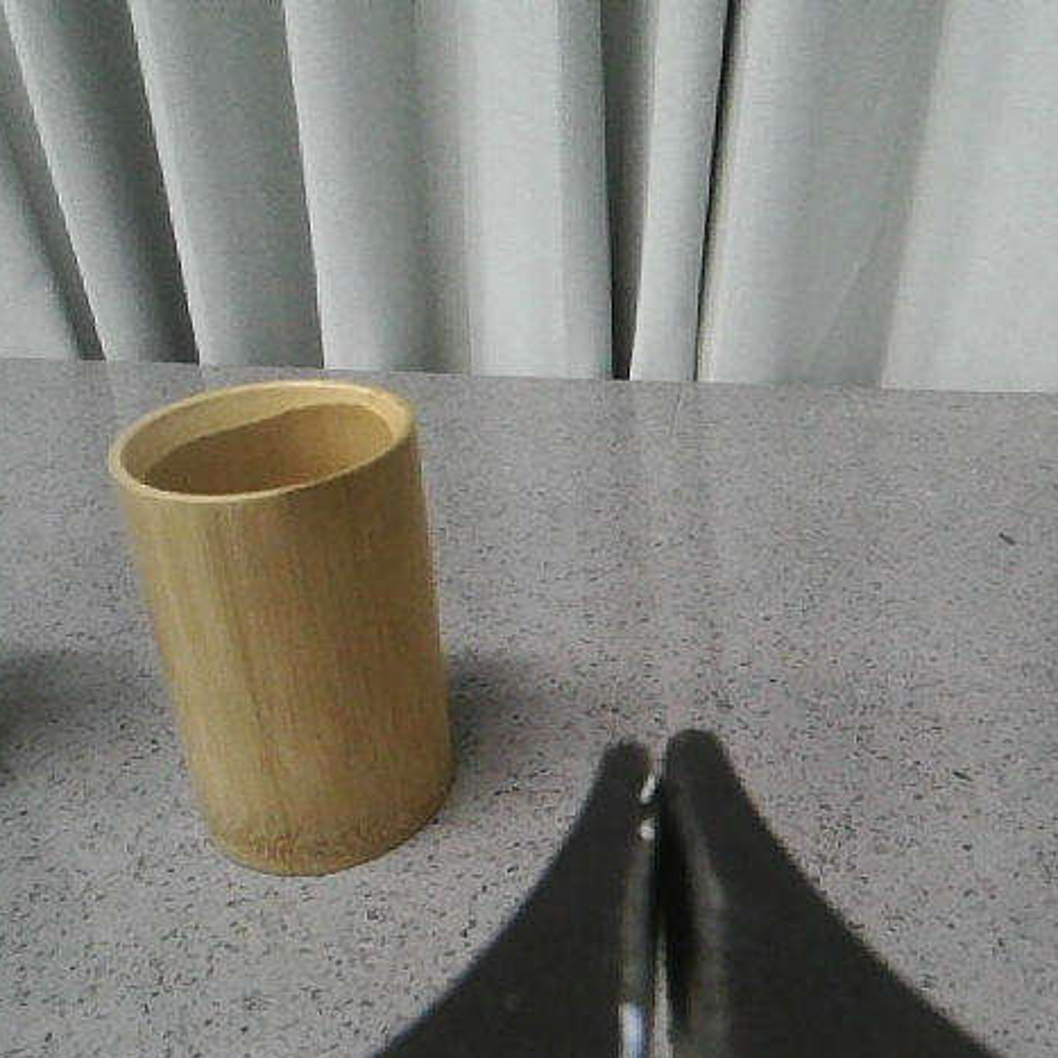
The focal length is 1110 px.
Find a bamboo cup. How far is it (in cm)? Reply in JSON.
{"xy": [270, 497], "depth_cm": 27.7}
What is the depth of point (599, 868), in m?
0.086
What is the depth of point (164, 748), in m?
0.389
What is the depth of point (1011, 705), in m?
0.409
